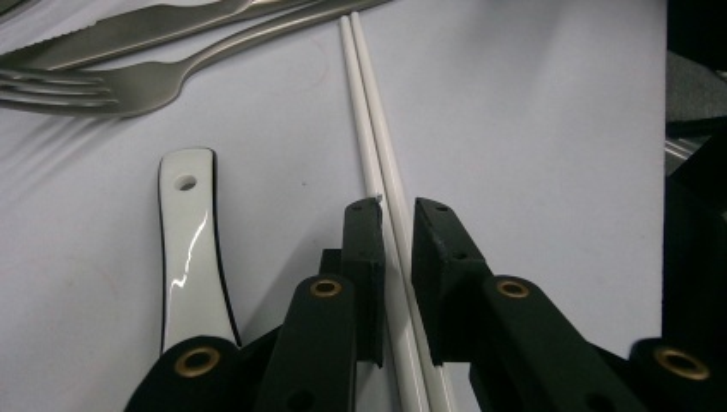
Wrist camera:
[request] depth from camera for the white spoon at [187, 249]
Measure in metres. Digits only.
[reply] 0.101
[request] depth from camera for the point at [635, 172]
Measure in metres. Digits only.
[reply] 0.156
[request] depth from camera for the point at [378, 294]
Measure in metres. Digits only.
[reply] 0.076
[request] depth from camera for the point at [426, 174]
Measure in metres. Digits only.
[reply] 0.130
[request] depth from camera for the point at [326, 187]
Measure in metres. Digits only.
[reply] 0.130
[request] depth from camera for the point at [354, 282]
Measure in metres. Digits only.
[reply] 0.074
